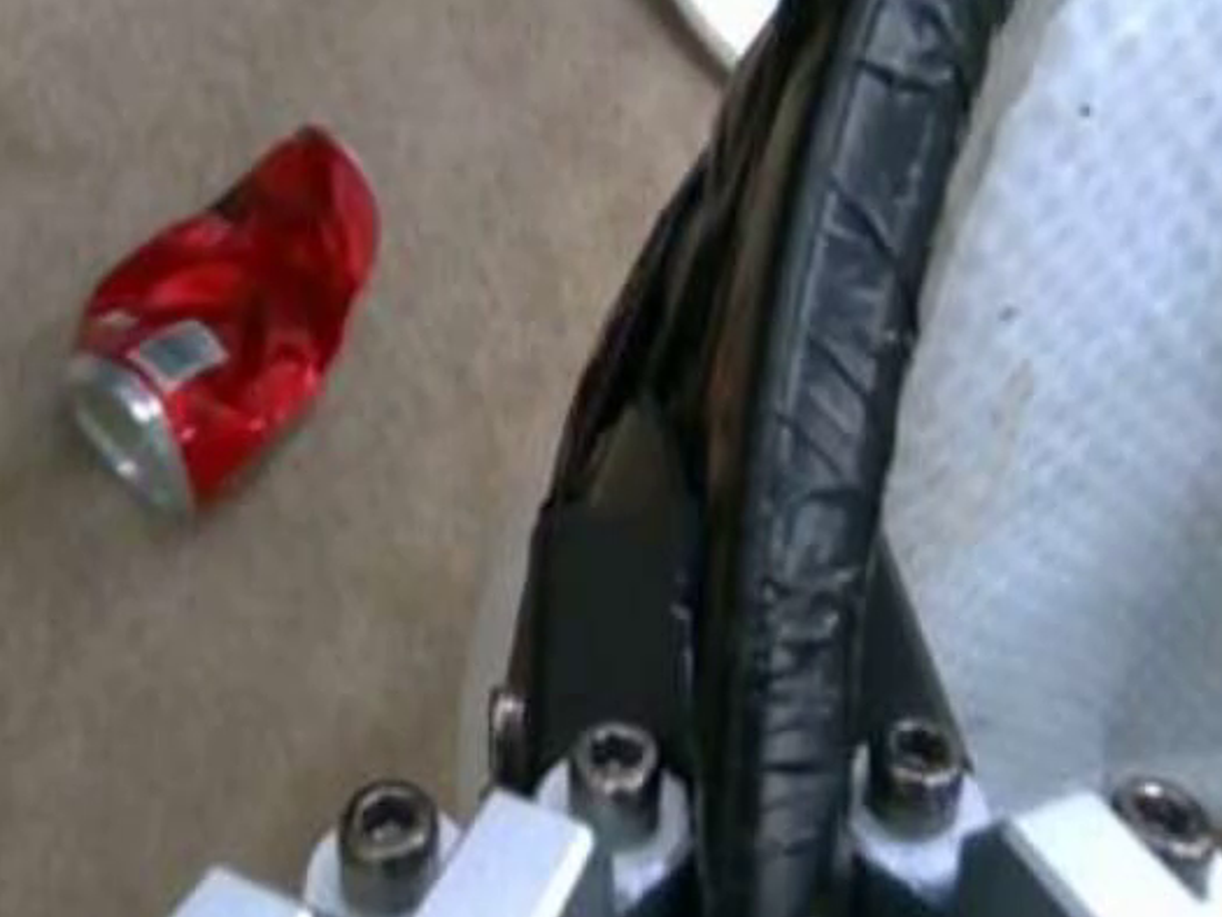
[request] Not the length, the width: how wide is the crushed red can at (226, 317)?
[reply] 7.8 centimetres
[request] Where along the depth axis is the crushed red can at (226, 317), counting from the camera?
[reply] 40.4 centimetres
